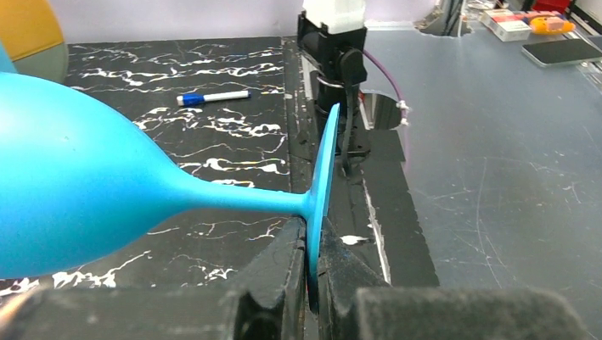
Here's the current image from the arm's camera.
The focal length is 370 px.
Q: Range to pixel (577, 119)? Reply in plain English.
A: About 555 mm.
Q: Which is further into the scene, pixel (587, 1) or pixel (43, 75)? Reply in plain English.
A: It would be pixel (587, 1).
Q: Does pixel (103, 236) or pixel (165, 266) sit farther from the camera? Reply in plain English.
A: Pixel (165, 266) is further.
Q: Which is the more distant of pixel (174, 209) and pixel (445, 220)? Reply in plain English.
A: Pixel (445, 220), it's more distant.
Q: How much distance lies between pixel (165, 266) and pixel (445, 220), point to point? Reply in plain English.
A: About 320 mm, straight-line.
